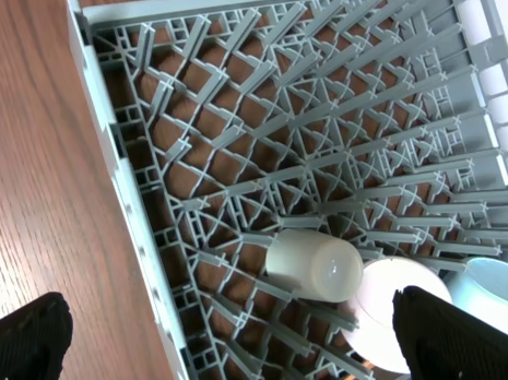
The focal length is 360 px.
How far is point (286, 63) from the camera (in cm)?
44.3
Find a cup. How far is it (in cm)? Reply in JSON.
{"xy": [312, 260], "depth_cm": 32.6}
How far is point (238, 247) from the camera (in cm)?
39.7
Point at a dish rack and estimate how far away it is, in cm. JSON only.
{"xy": [309, 107], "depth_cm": 44.4}
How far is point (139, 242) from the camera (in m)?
0.326
